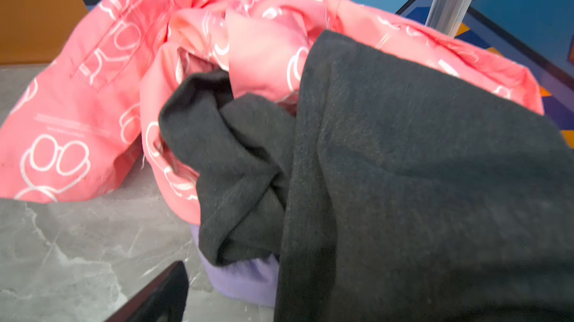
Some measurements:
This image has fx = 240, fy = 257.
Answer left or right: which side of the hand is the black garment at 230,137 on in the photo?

left

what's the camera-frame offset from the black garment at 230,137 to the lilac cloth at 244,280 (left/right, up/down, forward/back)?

right 0.3 centimeters, down 9.6 centimeters and forward 2.3 centimeters

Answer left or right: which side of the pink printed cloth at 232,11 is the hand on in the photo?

right

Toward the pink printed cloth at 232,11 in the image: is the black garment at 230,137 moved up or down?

up

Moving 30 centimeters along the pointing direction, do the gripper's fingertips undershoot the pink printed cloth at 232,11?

no

